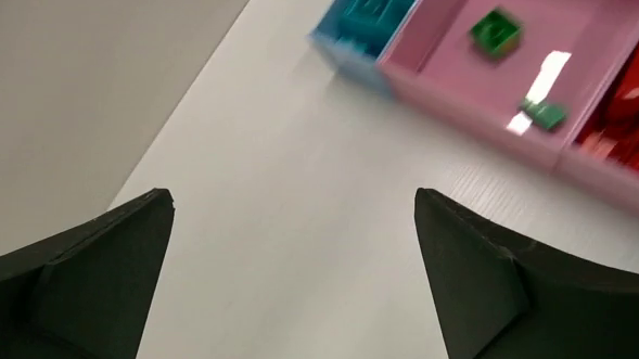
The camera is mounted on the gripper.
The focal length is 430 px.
Which way must the camera pan, right or left, for the pink bin @ [570, 9] to arrive at the middle of the frame?
right
Pulling the green brick @ [496, 33] to centre it in the picture: is the leading edge its right or left side?
left
If the pink bin @ [570, 9] were nudged away from the picture's centre line, which way would it travel, left or right?
right
